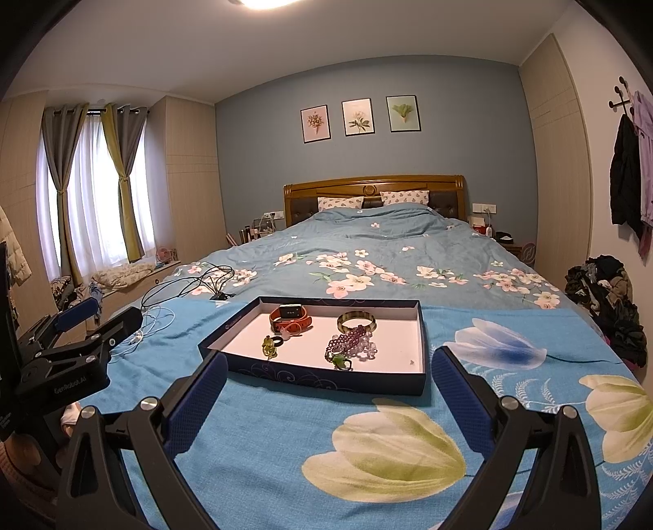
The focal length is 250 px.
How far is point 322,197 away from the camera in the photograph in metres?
2.377

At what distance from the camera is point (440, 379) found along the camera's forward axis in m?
0.099

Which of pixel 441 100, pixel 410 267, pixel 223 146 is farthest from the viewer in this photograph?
pixel 223 146

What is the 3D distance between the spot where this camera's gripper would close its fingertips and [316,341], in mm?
246

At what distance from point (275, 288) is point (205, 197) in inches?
99.85

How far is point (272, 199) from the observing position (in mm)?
2688

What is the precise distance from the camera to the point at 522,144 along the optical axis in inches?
63.68

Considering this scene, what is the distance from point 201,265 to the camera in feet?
4.005

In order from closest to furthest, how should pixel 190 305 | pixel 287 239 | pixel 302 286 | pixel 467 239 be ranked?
pixel 190 305
pixel 302 286
pixel 467 239
pixel 287 239

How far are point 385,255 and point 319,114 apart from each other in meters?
1.993

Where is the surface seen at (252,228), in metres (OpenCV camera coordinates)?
(-0.864, -0.623, 2.734)

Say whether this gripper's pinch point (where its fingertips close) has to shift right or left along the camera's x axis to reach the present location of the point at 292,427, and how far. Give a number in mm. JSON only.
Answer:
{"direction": "left", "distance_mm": 37}

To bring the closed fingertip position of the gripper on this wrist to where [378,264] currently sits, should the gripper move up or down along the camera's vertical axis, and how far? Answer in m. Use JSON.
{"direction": "up", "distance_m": 0.106}

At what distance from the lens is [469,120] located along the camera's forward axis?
1.740 metres

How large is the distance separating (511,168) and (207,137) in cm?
343.0

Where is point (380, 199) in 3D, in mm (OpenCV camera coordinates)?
(478, -764, 2175)

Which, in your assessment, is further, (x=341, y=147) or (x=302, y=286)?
(x=341, y=147)

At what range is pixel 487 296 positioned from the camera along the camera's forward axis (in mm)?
612

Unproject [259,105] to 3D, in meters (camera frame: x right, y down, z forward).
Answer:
(-0.803, -2.064, 2.302)

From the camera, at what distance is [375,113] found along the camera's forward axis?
201.7cm

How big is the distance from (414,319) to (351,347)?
131 millimetres

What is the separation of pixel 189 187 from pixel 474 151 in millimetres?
3017

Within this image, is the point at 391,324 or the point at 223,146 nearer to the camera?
the point at 391,324

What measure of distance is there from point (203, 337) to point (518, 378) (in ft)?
1.576

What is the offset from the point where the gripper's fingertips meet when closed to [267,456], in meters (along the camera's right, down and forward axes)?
(-0.056, 0.122, 0.055)

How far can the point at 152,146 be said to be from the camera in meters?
1.966

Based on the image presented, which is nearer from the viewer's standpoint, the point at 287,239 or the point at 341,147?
the point at 287,239
